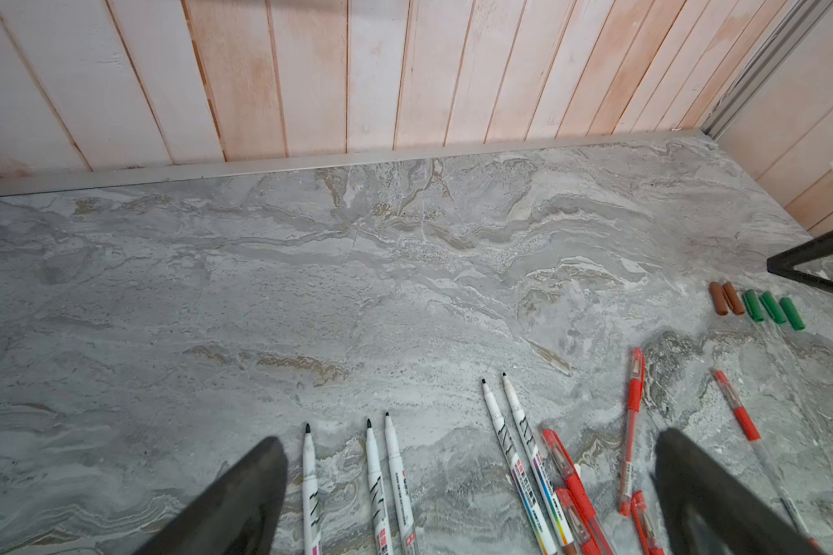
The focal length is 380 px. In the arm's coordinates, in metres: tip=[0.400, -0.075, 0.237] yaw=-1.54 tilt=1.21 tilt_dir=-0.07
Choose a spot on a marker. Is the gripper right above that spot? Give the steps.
Marker: at (519, 476)
Going straight down, the gripper lands at: (397, 537)
Offset right in the image ≈ 0.090 m
Offset up in the image ≈ 0.036 m
Image right, in the arm's axes = (cos(yaw), sin(yaw)) = (cos(-1.54), sin(-1.54)) = (0.031, -1.000)
Image up, in the arm's axes = (-sin(yaw), cos(yaw)) = (1.000, 0.031)
Move = offset right · image right + offset up · image up = 0.090 · (0.031, -1.000) + 0.036 · (1.000, 0.031) = (0.039, -0.089) m
New position = tip + move = (0.400, -0.075) + (0.039, -0.089) = (0.439, -0.164) m
Length of the move = √(0.039² + (-0.089)²) = 0.097 m
Lined up (within 0.02 m)? 0.097 ≥ 0.02, so no
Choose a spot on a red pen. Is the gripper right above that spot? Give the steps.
Red pen: at (638, 354)
Going straight down, the gripper lands at: (397, 537)
Offset right in the image ≈ 0.230 m
Offset up in the image ≈ 0.145 m
Image right, in the arm's axes = (cos(yaw), sin(yaw)) = (cos(-1.54), sin(-1.54)) = (0.031, -1.000)
Image up, in the arm's axes = (-sin(yaw), cos(yaw)) = (1.000, 0.031)
Move = offset right · image right + offset up · image up = 0.230 · (0.031, -1.000) + 0.145 · (1.000, 0.031) = (0.152, -0.226) m
New position = tip + move = (0.400, -0.075) + (0.152, -0.226) = (0.552, -0.301) m
Length of the move = √(0.152² + (-0.226)²) = 0.272 m
Lined up (within 0.02 m)? 0.272 ≥ 0.02, so no
